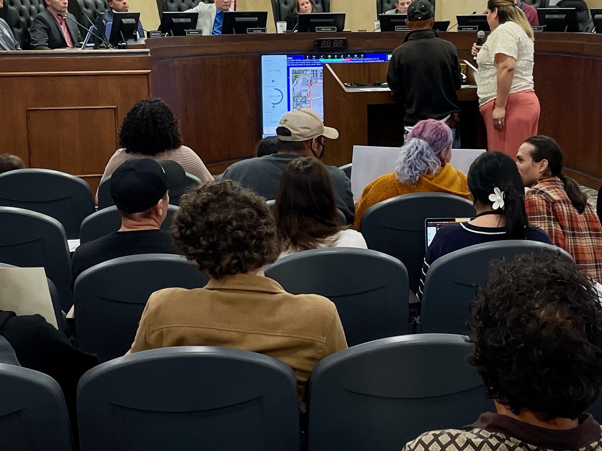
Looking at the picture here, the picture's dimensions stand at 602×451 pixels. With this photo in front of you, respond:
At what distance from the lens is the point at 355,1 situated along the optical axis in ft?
40.6

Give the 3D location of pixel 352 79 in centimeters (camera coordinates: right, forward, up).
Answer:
(43, 770, 122)

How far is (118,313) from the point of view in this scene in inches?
96.5

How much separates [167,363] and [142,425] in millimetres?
158

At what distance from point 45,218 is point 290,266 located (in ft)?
3.57

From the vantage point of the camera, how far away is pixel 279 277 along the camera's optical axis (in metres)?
2.40

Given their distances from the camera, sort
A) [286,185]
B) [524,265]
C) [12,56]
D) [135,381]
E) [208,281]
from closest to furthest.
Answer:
[524,265], [135,381], [208,281], [286,185], [12,56]

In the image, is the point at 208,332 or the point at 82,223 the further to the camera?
the point at 82,223

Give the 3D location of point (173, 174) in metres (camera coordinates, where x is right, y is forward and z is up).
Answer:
(-0.53, 3.77, 0.21)

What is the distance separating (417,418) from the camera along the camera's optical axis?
1.86 meters

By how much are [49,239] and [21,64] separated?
3.08 m

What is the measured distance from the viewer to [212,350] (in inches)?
66.5

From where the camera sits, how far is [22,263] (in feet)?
10.5

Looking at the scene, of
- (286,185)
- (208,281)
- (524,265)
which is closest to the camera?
(524,265)

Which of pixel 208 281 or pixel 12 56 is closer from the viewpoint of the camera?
pixel 208 281

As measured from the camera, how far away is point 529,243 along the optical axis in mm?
2540

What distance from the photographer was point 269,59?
776 centimetres

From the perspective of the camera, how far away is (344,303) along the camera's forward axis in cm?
250

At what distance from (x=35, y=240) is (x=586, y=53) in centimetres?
528

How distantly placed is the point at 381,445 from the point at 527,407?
2.28ft

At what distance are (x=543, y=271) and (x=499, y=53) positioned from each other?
188 inches

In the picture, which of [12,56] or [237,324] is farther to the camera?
[12,56]

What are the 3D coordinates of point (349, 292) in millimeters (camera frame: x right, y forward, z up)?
(130, 2486, -179)
